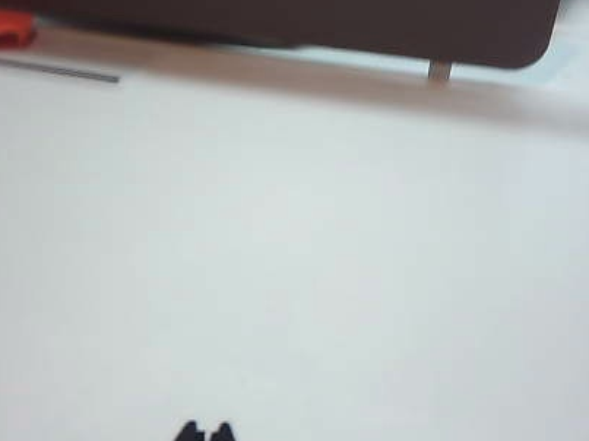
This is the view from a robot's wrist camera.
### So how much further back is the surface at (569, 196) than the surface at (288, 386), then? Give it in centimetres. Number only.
18.5

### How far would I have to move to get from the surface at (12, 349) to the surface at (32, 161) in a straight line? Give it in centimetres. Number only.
22.0

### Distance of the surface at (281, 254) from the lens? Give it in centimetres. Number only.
44.3

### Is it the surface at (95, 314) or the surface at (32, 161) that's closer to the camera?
surface at (95, 314)

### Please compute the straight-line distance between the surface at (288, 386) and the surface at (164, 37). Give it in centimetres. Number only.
57.9

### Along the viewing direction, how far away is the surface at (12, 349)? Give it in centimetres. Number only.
35.7

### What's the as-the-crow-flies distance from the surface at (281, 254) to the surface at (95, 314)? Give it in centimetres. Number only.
12.6

